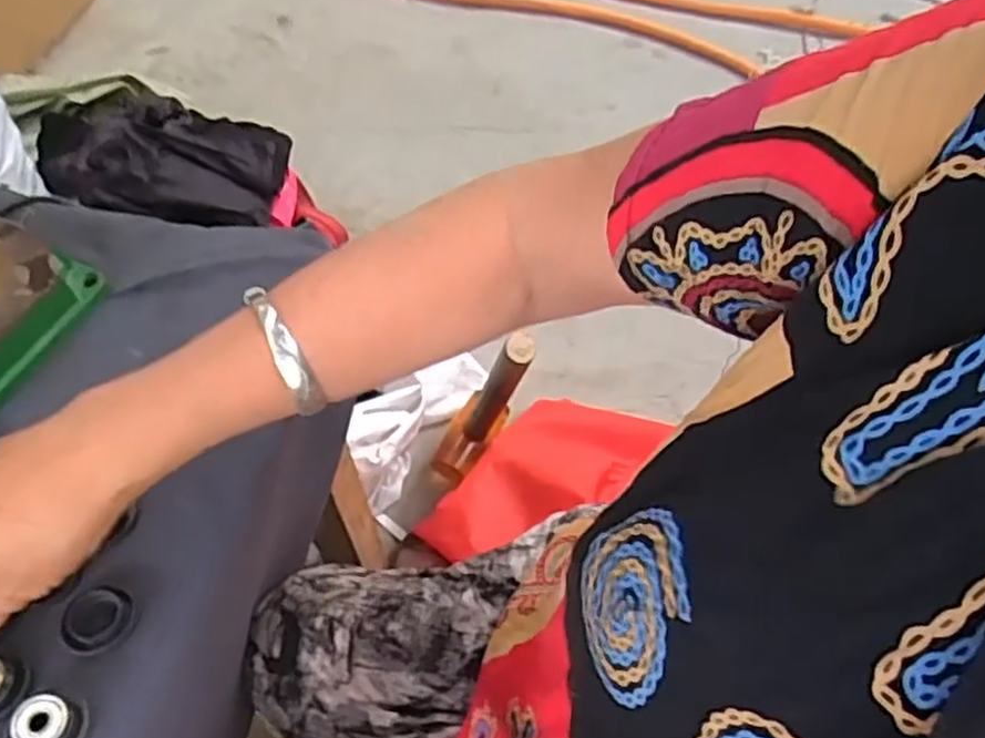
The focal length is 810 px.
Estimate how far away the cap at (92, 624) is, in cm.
37.6
